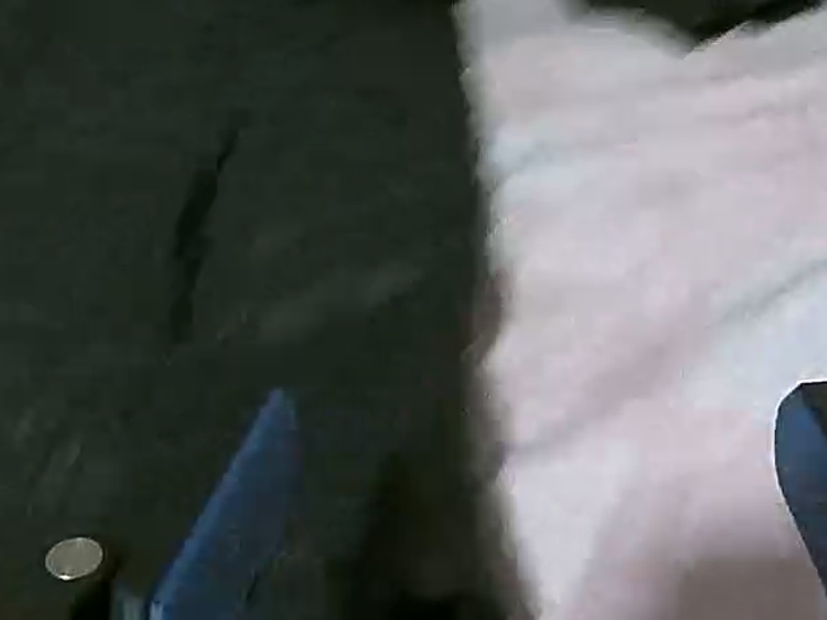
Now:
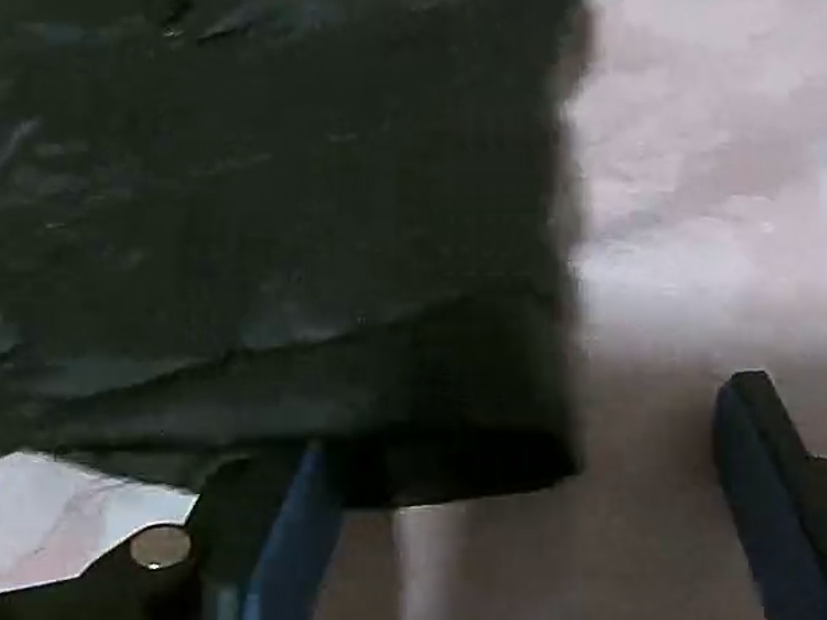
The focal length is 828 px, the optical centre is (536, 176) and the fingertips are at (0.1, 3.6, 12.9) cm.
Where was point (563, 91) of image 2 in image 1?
[481, 351]
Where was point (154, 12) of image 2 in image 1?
[161, 331]
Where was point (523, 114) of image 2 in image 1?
[446, 381]
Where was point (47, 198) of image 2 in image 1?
[107, 501]
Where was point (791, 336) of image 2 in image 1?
[671, 508]
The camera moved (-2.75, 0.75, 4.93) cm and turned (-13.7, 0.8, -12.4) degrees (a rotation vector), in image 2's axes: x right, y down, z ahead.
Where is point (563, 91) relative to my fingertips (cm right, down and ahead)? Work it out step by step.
In image 1: (481, 351)
Lens distortion: small
Corrected for the turn = (481, 351) rotated by (13.7, -0.8, 12.4) degrees = (456, 135)
Parallax in x = 456 − 563 = -107 px
Pixels from centre = 456 − 536 = -80 px
Depth = (focal length × move right − pixels from centre × move ahead) ÷ parallax = (828 × (-2.75) − (-80) × 4.93) ÷ (-107) = (-2277 − (-394.4)) ÷ (-107) = -1882.6 ÷ (-107) = 17.6 cm
Right of the camera = (x − centre x) × depth ÷ focal length = (563 − 536) × 17.6 ÷ 828 = 0.6 cm
Down from the camera = (y − centre y) × depth ÷ focal length = (91 − 176) × 17.6 ÷ 828 = -1.8 cm
From the fingertips = (right, down, depth) − fingertips = (0.6, -1.8, 17.6) − (0.1, 3.6, 12.9) = (0.5, -5.4, 4.7) cm
Between the fingers? no
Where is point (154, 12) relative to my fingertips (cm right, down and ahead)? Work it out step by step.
In image 1: (161, 331)
Lens distortion: too large to triangulate
Depth ≈ 18.5 cm
Right of the camera ≈ -9.4 cm
Down from the camera ≈ -4.0 cm
From the fingertips = (right, down, depth) − fingertips = (-9.4, -4.0, 18.5) − (0.1, 3.6, 12.9) = (-9.5, -7.6, 5.6) cm
Between the fingers? no
